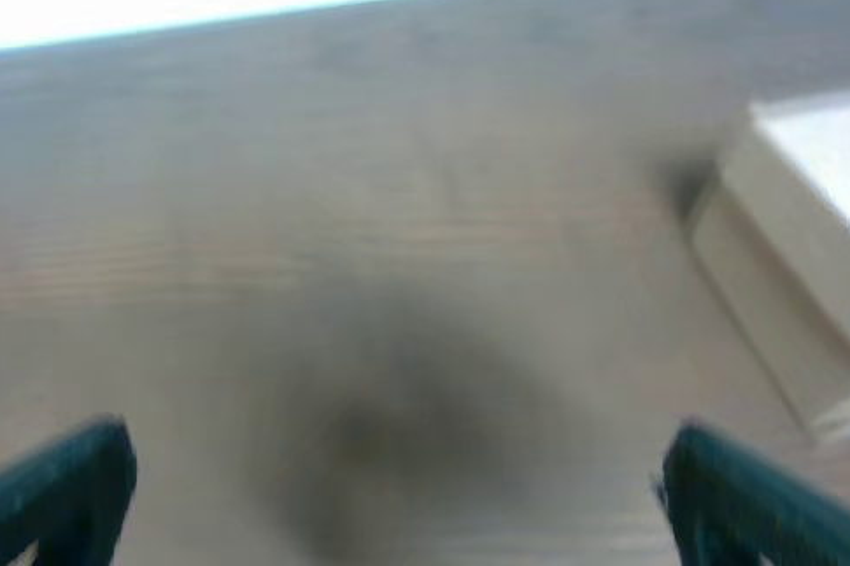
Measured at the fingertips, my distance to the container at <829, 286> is 248 mm.
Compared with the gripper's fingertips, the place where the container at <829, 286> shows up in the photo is higher.
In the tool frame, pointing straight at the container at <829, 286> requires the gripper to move down.
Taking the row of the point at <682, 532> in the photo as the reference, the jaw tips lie above it.
